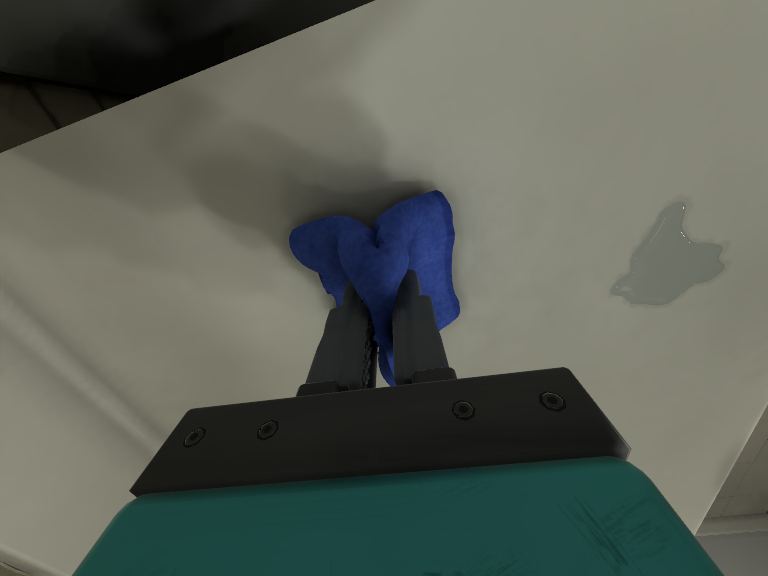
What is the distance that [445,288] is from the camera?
181 mm

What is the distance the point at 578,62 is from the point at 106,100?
520 mm

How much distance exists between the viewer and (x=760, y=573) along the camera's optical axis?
6.167ft

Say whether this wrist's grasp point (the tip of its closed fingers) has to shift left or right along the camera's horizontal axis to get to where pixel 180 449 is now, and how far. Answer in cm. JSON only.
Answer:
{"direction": "left", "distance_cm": 4.6}

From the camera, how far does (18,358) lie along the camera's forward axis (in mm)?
214

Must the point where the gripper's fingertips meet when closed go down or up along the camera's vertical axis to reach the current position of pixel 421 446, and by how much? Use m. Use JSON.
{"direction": "down", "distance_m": 0.026}

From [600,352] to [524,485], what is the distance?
239 millimetres

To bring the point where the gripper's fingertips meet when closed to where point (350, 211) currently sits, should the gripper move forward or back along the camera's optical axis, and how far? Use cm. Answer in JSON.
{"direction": "forward", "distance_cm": 2.0}

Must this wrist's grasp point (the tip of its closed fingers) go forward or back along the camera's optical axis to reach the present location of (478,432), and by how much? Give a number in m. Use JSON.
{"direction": "back", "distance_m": 0.101}

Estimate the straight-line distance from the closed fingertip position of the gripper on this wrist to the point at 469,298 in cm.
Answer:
7.9

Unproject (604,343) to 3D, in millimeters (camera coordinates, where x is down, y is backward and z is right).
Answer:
(44, -219, 176)

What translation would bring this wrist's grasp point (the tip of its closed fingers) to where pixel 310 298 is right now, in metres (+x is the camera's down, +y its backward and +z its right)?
(0.004, -0.051, -0.056)

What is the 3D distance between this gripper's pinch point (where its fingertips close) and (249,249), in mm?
103

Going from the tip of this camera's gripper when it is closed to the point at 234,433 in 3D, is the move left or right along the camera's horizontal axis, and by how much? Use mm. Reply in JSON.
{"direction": "left", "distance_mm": 34}

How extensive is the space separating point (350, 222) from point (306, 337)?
0.121m

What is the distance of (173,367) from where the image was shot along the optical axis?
0.795 ft

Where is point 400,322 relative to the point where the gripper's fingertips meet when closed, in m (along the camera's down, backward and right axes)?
(0.009, 0.048, 0.006)

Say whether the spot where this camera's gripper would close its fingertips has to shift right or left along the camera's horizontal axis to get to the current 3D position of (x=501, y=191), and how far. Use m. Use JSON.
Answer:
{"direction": "right", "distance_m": 0.070}

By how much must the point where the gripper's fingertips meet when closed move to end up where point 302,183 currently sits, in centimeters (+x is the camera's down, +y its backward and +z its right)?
(-6.7, -1.2, -5.0)

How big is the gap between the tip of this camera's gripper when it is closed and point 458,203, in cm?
7.4
